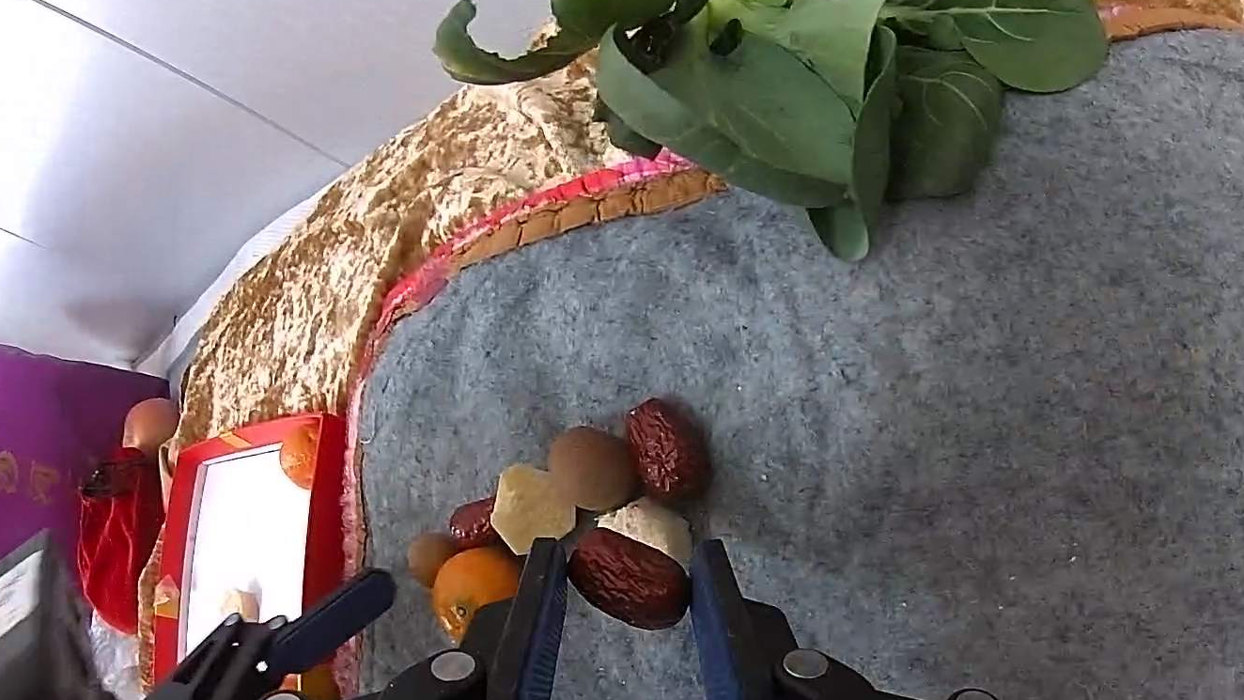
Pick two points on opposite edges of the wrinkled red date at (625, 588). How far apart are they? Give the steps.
Actual size ≈ 1.7 cm
Edges: (611, 617), (648, 545)
Size in the image = sqrt((648 - 611)^2 + (617 - 545)^2) = 81 px
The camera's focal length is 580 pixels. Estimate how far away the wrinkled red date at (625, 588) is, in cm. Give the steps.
Depth = focal length * actual size / size in the image = 580 * 1.7 / 81 = 12.2 cm
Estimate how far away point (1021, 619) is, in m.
0.103
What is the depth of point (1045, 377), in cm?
10.7
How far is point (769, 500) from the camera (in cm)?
14.7
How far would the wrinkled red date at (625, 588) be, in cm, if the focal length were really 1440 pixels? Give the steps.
Depth = focal length * actual size / size in the image = 1440 * 1.7 / 81 = 30.2 cm
